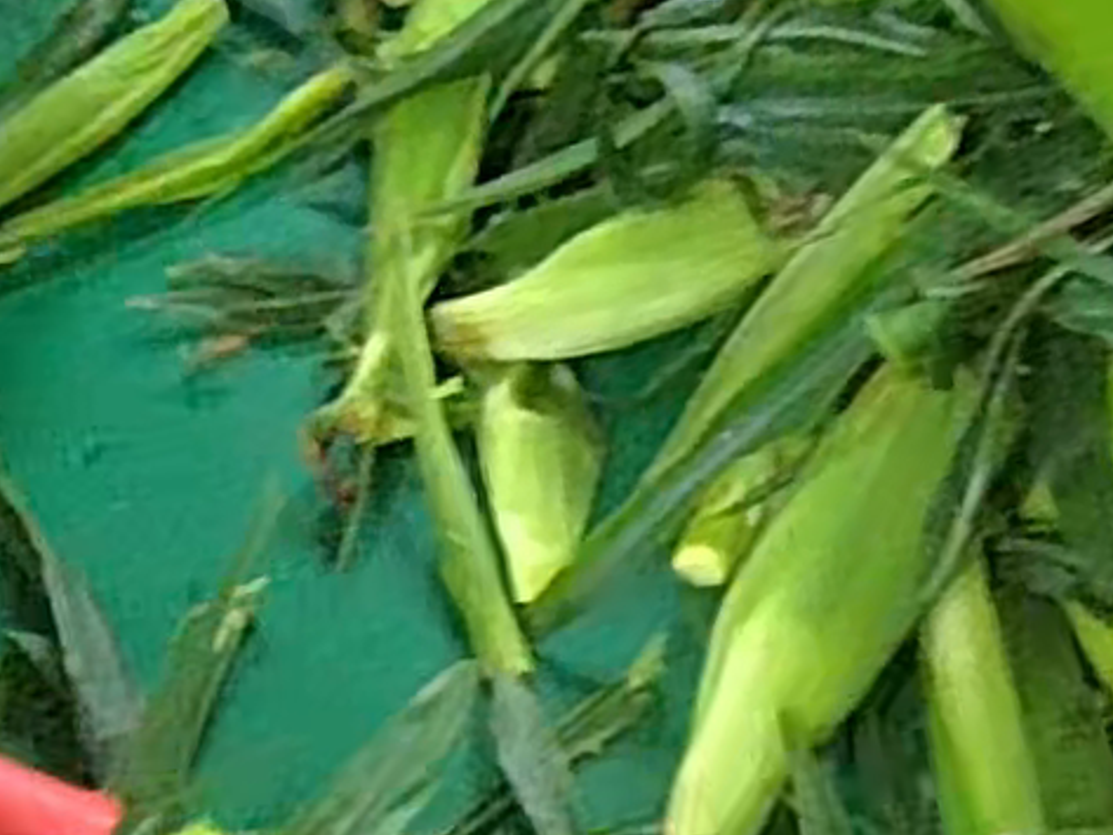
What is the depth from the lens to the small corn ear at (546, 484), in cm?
63.8
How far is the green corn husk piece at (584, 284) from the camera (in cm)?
64.3
